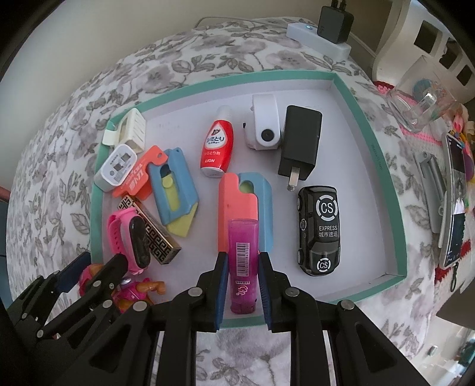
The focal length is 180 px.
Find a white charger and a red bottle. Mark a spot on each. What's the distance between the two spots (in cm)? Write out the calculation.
White charger: pixel (129, 133), depth: about 15.7 cm
Red bottle: pixel (216, 150), depth: about 15.0 cm
Offset across the image: about 10.3 cm
Depth offset = 15.7 - 15.0 = 0.7 cm
Distance = sqrt(offset across the image^2 + depth offset^2) = sqrt(10.3^2 + 0.7^2) = 10.3 cm
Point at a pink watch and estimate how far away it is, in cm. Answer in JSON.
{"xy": [126, 227], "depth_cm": 12.3}
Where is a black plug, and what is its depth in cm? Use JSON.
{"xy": [302, 126], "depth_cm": 12.5}
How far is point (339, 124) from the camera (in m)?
0.17
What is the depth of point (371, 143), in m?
0.14
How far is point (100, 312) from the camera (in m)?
0.06
